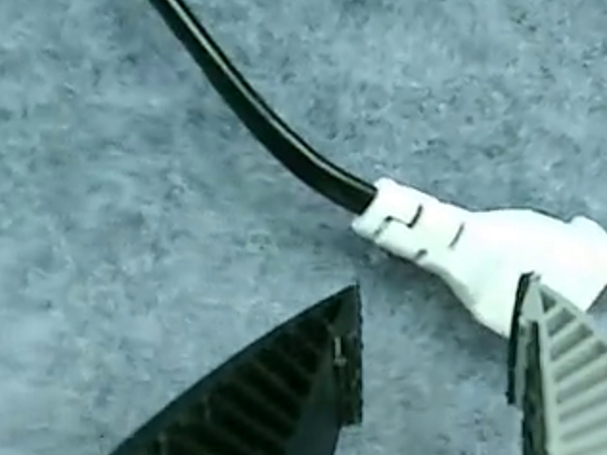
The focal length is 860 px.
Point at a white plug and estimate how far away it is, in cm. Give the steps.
Location: (479, 251)
Opposite edges: (490, 327), (512, 210)
Size in the image = √((512 − 490)² + (327 − 210)²) = 119 px
Real size ≈ 1.9 cm
Depth = focal length × real size ÷ size in the image = 860 × 1.9 ÷ 119 = 13.7 cm
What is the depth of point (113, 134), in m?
0.135
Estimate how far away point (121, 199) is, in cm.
13.8
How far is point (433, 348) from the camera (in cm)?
14.6
